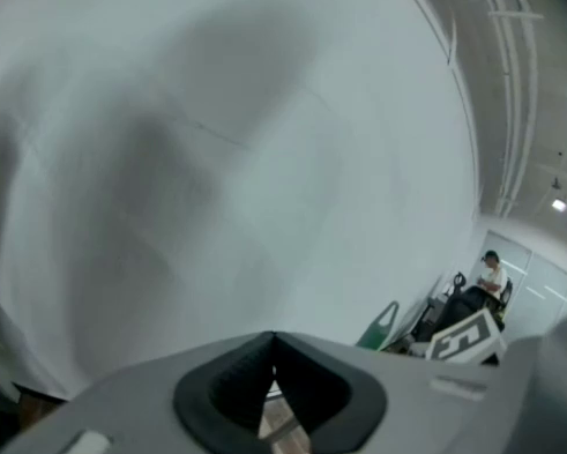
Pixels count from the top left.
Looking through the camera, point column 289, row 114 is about 31.7 cm away.
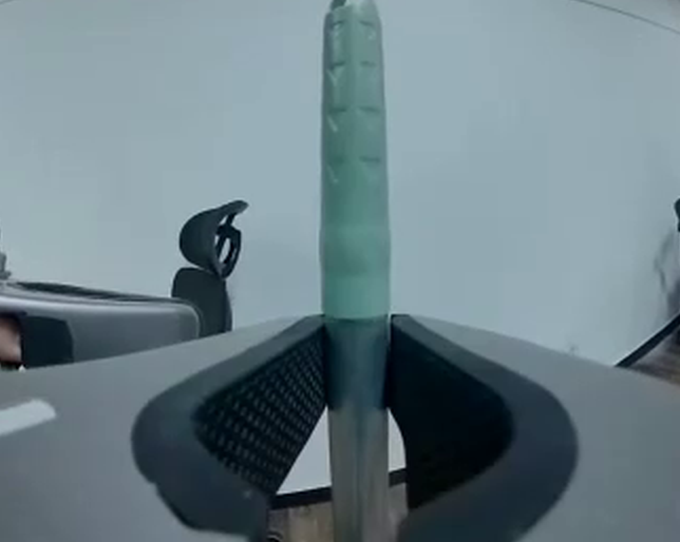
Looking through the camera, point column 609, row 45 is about 117.2 cm away.
